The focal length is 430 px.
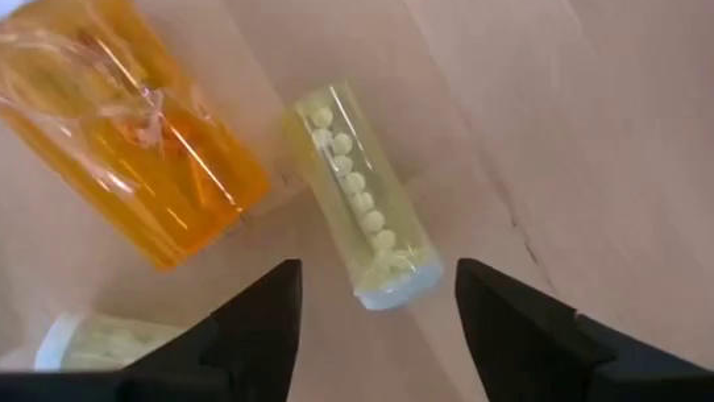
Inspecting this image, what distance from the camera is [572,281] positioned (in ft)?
0.49

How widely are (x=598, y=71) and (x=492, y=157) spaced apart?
1.75 inches

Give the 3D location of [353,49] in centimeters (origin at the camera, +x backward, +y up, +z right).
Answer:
(-13.2, 4.7, -0.1)

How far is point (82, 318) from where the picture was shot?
0.13 m

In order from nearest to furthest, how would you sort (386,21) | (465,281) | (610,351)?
(610,351), (465,281), (386,21)

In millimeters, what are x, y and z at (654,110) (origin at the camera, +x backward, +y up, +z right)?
(-144, 30, 99)

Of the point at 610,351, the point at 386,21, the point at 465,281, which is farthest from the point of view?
the point at 386,21

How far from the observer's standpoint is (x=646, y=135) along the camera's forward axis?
5.72 inches

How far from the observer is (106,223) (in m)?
0.13

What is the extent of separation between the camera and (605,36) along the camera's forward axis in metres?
0.14

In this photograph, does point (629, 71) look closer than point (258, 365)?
No

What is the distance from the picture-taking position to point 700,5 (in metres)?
0.14

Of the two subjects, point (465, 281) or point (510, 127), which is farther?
point (510, 127)

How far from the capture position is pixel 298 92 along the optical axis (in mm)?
132

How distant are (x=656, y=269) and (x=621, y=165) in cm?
4.1

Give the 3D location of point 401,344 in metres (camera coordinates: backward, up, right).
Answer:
(-0.147, -0.050, 0.015)

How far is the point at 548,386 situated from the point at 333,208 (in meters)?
0.07

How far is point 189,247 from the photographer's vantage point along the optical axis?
100mm

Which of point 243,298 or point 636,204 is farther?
point 636,204

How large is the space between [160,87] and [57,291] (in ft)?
0.28

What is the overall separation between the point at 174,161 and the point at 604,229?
139 mm

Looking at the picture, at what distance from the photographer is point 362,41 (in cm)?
13.2

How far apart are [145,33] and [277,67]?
0.135 feet
